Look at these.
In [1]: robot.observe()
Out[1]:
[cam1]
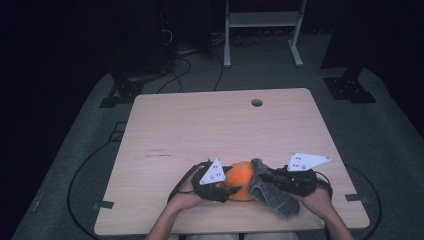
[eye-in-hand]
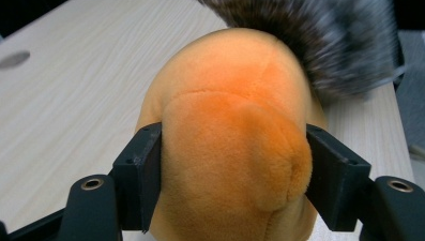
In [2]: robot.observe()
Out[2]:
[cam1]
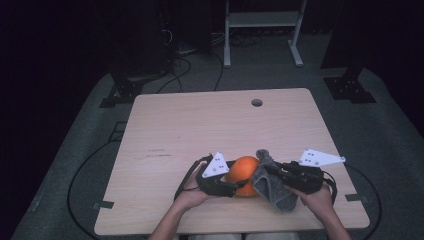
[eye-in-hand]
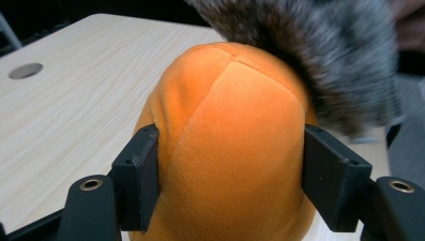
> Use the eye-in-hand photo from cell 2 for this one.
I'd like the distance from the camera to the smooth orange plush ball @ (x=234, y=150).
Approx. 7.8 centimetres.
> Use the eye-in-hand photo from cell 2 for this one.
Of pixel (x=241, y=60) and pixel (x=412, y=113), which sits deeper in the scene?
Pixel (x=412, y=113).
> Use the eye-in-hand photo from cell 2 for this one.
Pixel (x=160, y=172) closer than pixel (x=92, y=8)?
Yes.
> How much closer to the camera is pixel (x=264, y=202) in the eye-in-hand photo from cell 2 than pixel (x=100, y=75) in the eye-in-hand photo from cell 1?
21.8 centimetres.
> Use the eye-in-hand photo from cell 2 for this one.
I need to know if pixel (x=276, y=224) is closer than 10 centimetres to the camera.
Yes.
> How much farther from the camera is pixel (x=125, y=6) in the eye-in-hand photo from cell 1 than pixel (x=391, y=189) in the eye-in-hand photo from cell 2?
38.6 centimetres.
